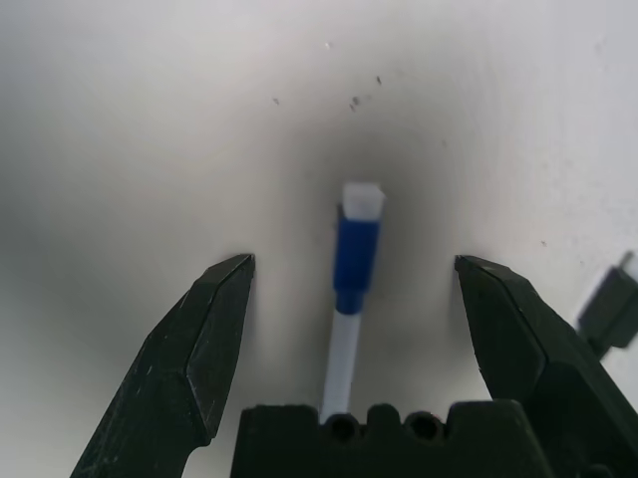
What's the additional depth of the blue-capped pen at column 353, row 290 compared with point column 238, row 39? I need it in m. A rough figure will do. Answer: 0.03 m
What's the additional depth of point column 70, row 306 compared with point column 389, row 163? I need it in m. A rough figure will do. Answer: 0.02 m
What is the Euclidean distance between point column 389, row 163 and the blue-capped pen at column 353, row 290? I need it in m. A rough figure will do. Answer: 0.04 m
distance from point column 238, row 39 to point column 203, row 354? I need it in m. A rough figure will do. Answer: 0.07 m
Compute the depth of point column 240, row 49 in camera coordinates. I need it in m. A rough figure will do. Answer: 0.09 m
How far back from the lens is point column 522, row 131? I need it in m. A rough figure will do. Answer: 0.10 m
